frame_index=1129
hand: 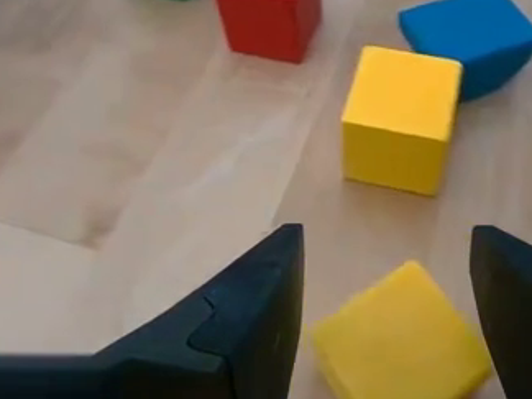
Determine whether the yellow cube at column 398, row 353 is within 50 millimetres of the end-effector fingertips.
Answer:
yes
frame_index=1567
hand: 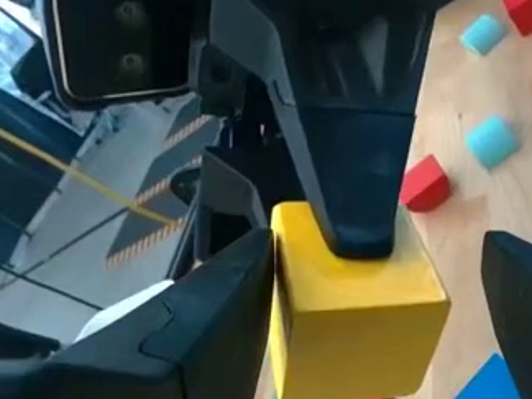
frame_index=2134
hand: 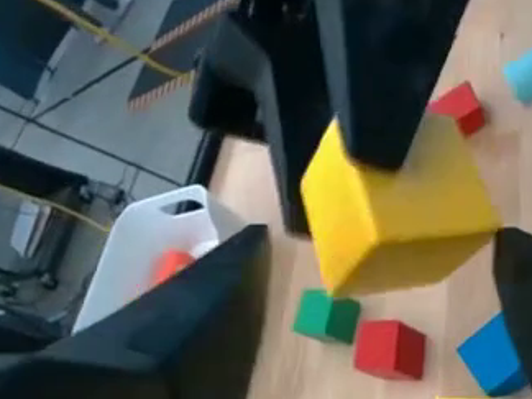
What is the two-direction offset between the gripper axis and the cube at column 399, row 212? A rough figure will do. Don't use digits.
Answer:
right: two millimetres / up: eleven millimetres
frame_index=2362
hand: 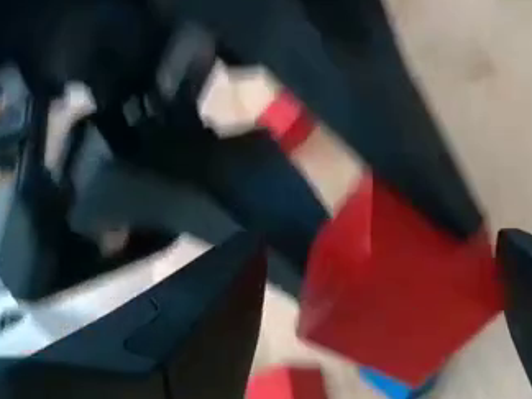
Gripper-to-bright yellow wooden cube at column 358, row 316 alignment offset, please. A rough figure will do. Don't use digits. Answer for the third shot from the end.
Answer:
left: six millimetres / down: three millimetres
